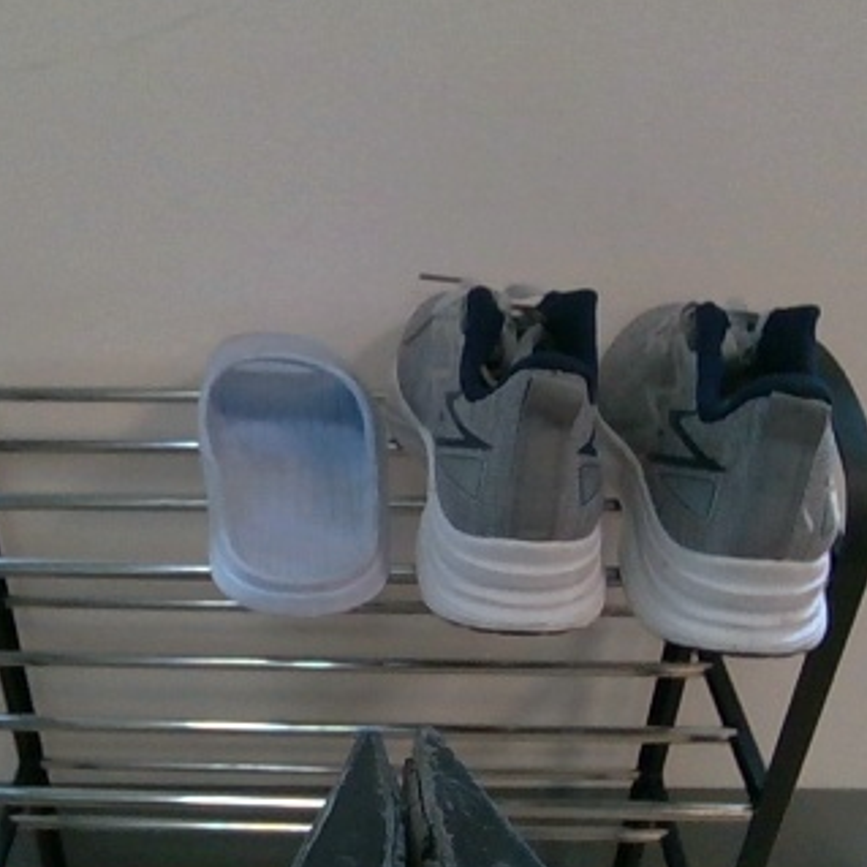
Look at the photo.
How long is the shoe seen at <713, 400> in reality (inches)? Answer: Approximately 6.0 in.
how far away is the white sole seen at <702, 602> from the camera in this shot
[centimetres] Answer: The white sole seen at <702, 602> sits about 43.2 cm away.
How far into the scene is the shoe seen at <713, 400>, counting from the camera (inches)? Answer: Around 17.4 in.
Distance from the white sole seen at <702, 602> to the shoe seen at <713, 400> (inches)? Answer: Looks like 3.2 in.
